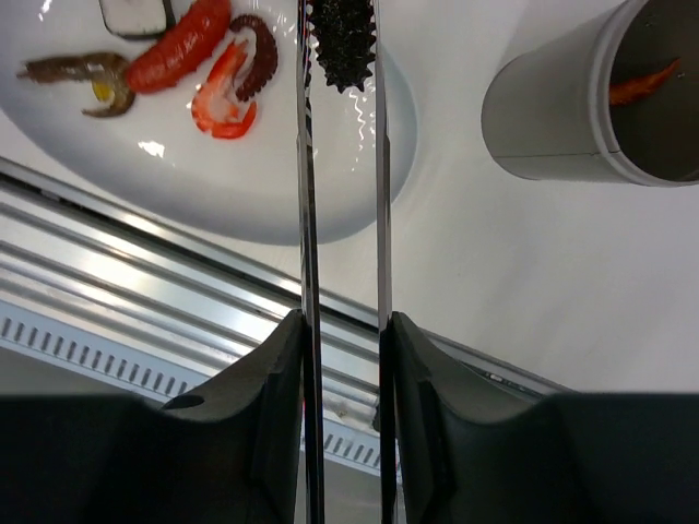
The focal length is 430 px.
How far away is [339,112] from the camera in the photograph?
33.7cm

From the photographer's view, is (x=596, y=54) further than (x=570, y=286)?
No

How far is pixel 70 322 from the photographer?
360mm

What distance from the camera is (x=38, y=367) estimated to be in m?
0.37

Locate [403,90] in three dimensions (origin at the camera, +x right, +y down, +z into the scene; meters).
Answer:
(0.037, -0.131, 0.316)

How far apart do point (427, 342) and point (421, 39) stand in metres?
0.30

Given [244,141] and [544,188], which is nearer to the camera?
[244,141]

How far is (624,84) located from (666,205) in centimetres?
14.8

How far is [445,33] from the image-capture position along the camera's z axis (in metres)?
0.34

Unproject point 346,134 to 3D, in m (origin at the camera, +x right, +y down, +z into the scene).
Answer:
(-0.006, -0.105, 0.341)

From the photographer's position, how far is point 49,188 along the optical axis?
0.34 meters

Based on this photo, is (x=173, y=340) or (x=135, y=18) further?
(x=173, y=340)

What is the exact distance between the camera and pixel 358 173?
1.133ft

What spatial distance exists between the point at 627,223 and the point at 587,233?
4.0 cm

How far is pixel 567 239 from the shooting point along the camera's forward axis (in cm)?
38.8

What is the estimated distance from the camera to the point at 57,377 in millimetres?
370

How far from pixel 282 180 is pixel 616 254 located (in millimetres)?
313

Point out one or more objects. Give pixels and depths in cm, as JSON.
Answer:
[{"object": "white plate", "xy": [274, 185], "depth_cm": 34.6}, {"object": "grey lunch box", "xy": [545, 104], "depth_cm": 26.2}, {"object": "aluminium rail", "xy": [165, 262], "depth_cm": 35.9}, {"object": "orange shrimp", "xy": [223, 99], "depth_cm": 31.9}]
